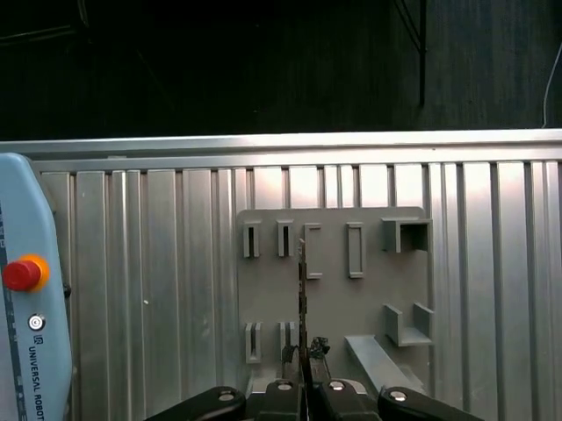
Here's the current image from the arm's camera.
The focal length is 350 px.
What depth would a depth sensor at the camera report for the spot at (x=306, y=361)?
0.152 m

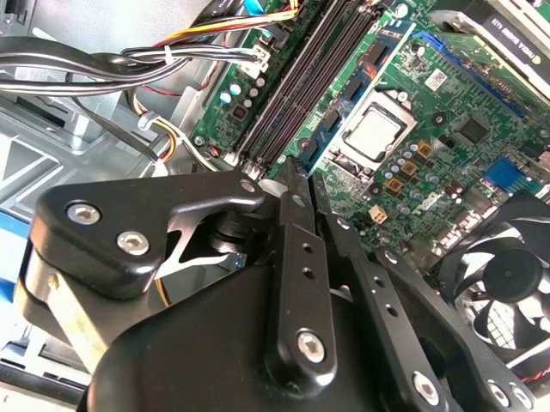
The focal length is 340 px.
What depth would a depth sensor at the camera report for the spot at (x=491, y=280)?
0.225 m

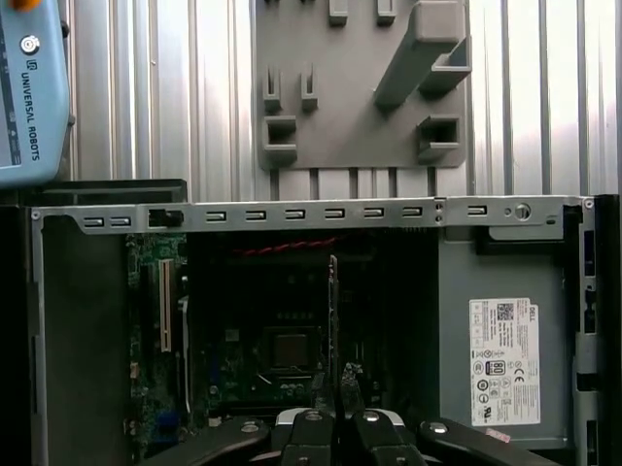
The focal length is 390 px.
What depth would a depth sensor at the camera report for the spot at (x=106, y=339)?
0.336 m

